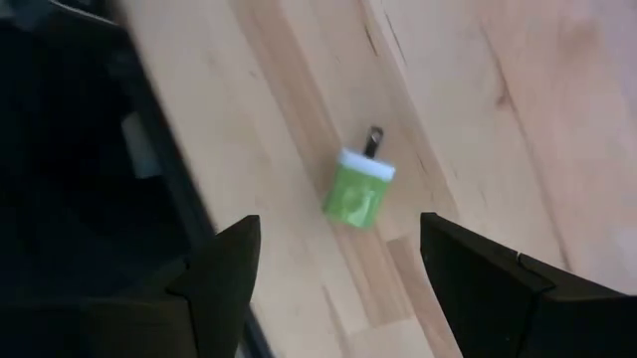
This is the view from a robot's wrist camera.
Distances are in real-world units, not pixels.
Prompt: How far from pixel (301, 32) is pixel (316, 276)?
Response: 14.5 cm

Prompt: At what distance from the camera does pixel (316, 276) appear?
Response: 20.0 cm

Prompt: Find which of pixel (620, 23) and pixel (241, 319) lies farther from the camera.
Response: pixel (620, 23)

